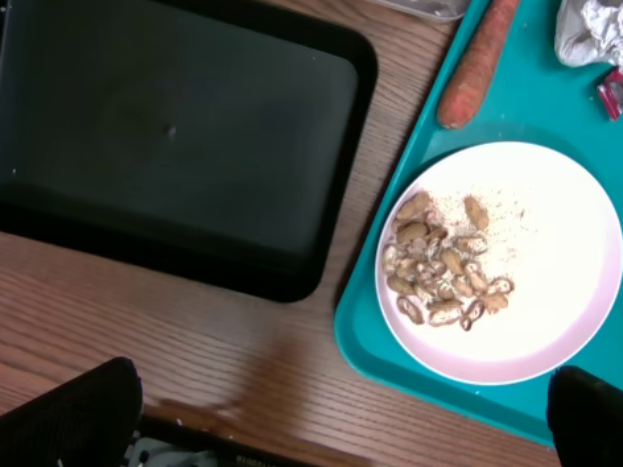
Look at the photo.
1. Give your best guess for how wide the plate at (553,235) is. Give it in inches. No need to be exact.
Around 7 inches
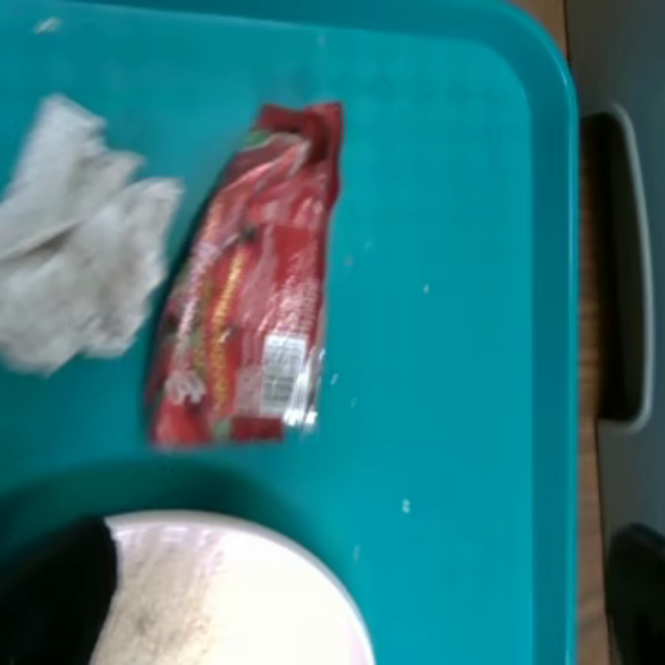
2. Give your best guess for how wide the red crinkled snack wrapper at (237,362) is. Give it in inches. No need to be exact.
Around 2 inches
